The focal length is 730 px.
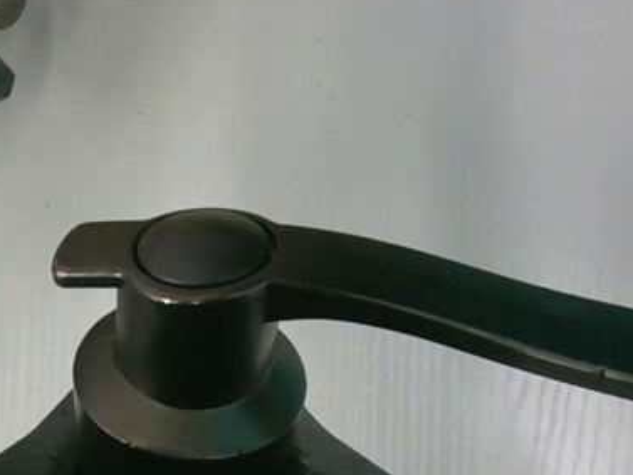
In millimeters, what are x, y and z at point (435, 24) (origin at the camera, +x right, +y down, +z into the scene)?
(42, -78, 289)

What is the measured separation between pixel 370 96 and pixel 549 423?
138mm

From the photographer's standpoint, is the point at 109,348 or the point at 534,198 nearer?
the point at 109,348

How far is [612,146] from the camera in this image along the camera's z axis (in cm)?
27.5

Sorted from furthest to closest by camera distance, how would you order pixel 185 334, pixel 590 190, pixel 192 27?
pixel 192 27 > pixel 590 190 > pixel 185 334

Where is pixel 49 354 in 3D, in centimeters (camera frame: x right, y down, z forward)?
(-12.2, 5.4, 31.5)

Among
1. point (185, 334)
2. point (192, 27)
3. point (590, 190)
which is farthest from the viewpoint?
point (192, 27)

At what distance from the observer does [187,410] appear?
3.21 inches

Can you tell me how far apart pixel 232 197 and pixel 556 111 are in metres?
0.123

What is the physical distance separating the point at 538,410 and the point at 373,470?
0.198 meters

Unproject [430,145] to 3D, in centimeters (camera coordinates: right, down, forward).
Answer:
(4.1, -3.4, 28.7)

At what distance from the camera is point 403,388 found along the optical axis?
28.5 cm

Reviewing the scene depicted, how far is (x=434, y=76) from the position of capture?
0.946ft

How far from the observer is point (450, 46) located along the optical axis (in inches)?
11.33

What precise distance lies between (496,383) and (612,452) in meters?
0.044

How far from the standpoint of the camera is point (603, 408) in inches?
10.68

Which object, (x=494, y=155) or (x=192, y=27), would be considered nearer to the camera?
(x=494, y=155)

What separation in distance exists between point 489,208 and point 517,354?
0.210 meters

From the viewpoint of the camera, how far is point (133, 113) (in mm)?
312

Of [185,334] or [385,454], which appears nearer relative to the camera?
[185,334]

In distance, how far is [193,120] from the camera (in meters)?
0.306

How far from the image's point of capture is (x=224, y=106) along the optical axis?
0.997ft

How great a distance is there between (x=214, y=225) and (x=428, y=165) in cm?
21.1
